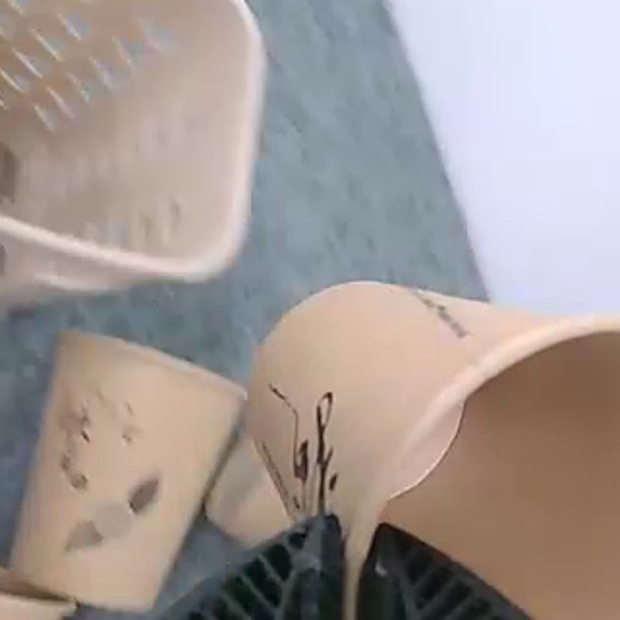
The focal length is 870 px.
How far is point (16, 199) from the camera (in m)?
0.32
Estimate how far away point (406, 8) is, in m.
0.47
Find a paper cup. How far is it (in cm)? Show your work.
Pixel: (138, 425)
Endpoints: (76, 598), (158, 352)
Span in the image = sqrt((158 - 76)^2 + (598 - 352)^2) = 259 px
True span: about 8.7 cm
Depth = focal length * true span / span in the image = 870 * 8.7 / 259 = 29.2 cm
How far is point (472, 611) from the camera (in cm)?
10.8
